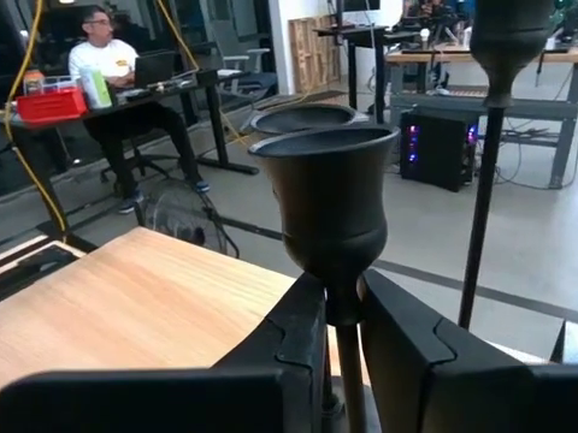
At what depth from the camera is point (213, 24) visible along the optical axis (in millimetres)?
4203

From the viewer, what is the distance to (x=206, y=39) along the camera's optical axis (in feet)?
13.461

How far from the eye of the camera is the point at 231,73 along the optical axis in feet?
9.417

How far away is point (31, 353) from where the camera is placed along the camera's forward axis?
0.283 metres

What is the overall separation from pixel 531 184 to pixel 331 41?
387.8cm

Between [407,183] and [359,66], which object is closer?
[407,183]

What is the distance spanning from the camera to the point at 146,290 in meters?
0.332

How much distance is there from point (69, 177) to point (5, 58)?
3.291 ft

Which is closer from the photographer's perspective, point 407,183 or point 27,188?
point 407,183

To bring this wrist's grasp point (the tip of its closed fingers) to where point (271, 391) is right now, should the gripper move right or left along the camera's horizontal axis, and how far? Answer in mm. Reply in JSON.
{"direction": "left", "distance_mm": 18}

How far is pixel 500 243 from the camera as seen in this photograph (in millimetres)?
1992

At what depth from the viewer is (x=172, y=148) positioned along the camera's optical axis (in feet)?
12.188

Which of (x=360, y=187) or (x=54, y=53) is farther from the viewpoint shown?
(x=54, y=53)

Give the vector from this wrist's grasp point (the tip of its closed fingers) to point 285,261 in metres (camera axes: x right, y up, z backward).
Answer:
(-0.028, -0.219, -1.962)

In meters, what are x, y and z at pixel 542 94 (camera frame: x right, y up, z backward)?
(1.809, 0.872, -2.667)

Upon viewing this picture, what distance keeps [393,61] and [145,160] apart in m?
2.086

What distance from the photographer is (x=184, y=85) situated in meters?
2.557

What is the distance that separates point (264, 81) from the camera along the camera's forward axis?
3.906 metres

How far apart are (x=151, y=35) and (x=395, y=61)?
7.533 feet

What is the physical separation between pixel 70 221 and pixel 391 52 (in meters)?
2.547

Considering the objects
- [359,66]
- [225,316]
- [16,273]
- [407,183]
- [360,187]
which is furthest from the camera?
[359,66]

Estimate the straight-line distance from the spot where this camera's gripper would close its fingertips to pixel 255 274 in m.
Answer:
0.233

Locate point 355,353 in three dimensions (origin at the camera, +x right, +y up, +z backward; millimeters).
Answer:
(18, -36, -101)

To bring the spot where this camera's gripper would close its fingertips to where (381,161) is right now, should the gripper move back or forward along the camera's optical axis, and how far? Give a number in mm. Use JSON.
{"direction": "back", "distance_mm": 20}

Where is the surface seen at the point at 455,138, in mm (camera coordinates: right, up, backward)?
(1055, 490, -2406)

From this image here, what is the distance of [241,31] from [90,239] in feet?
11.006

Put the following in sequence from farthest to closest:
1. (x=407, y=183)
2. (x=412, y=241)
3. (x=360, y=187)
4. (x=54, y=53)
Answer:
(x=54, y=53)
(x=407, y=183)
(x=412, y=241)
(x=360, y=187)
